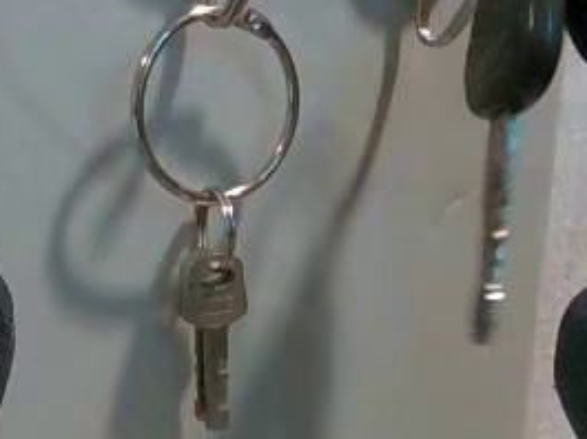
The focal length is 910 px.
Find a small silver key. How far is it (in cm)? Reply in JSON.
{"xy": [211, 276], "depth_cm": 20.4}
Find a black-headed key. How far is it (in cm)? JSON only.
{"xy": [517, 27], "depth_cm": 17.4}
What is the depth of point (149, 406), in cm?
21.3
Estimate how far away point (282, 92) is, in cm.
21.5
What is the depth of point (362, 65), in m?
0.226
